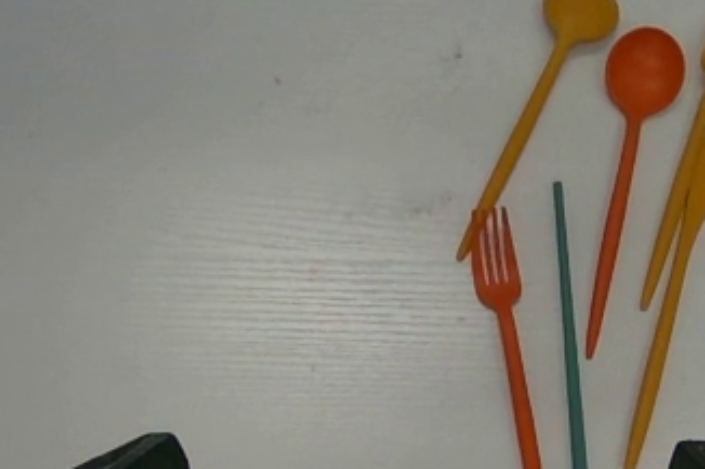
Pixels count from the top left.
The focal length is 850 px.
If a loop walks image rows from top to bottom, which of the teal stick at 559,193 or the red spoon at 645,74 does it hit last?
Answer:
the teal stick
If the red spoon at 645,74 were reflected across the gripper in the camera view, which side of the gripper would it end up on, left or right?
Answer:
left
